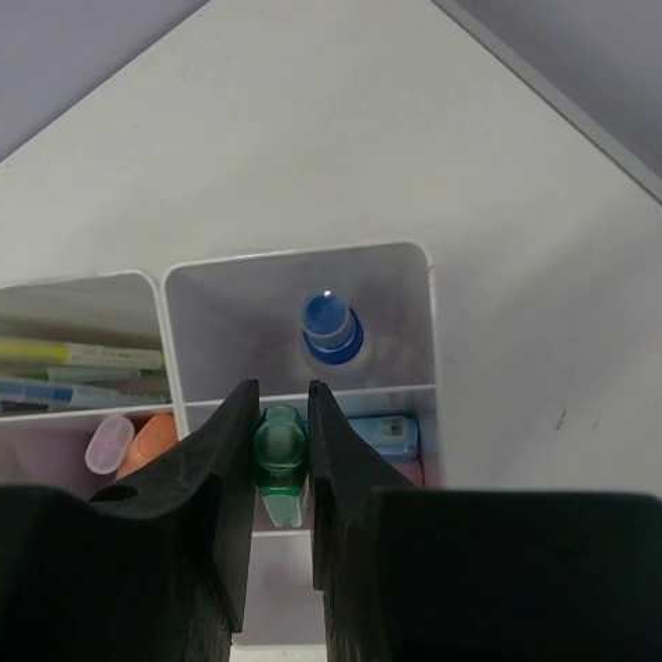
> How far left or right of the fingertips is the purple marker at pixel (109, 444) (metres)? Number only. Use signs: + is left.
0.070
> Work out how far left or right the orange marker at pixel (152, 440) is from the claw. (Unit: metres) Number only. Use signs: + is left.
0.054
> You're trying to reach the blue eraser at pixel (384, 437). Move left or right?
right
> Should you shift left or right to be lined up with the blue marker at pixel (331, 328)?
right
> What's the remaining forward stroke to the blue marker at pixel (331, 328) (metres)? Number only.
0.036
> Tell me the gap between the fingertips and the green marker at pixel (280, 448). (Unit: metres) Number only.
0.032
